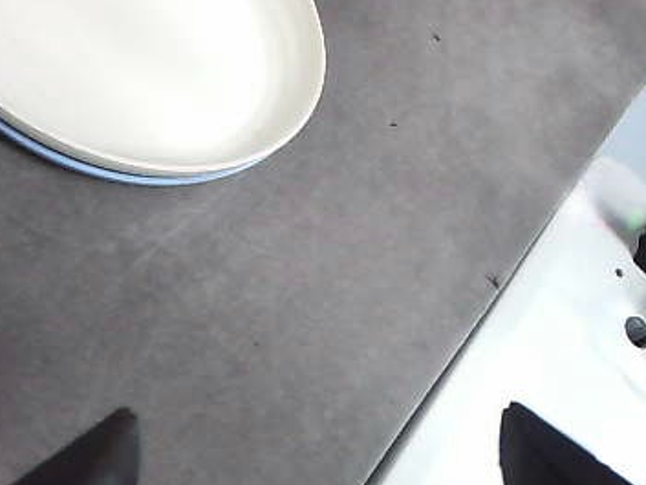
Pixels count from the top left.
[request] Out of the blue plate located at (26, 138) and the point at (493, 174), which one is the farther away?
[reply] The point at (493, 174)
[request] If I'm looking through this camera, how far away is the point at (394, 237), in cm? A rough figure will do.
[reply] 45 centimeters
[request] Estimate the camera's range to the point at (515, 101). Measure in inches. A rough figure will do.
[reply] 21 inches
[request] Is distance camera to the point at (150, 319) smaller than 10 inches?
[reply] No
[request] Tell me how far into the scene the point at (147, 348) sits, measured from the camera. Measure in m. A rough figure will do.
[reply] 0.36 meters
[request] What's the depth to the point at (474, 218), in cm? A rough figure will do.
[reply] 48 centimeters
